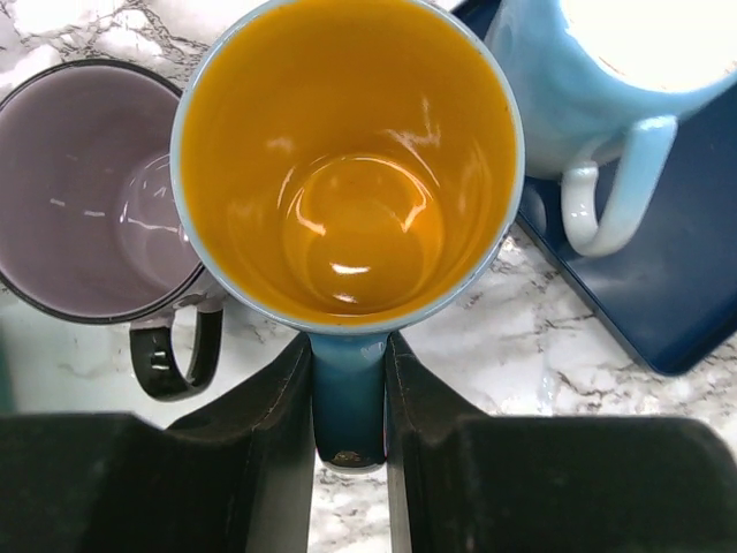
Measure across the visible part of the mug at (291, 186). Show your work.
Real size ≈ 7.8 cm
Edges: (174, 122), (470, 284)
Size in pixels = √((470 - 174)² + (284 - 122)²) = 337 px
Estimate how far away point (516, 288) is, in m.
0.238
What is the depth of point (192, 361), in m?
0.192
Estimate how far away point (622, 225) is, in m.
0.181
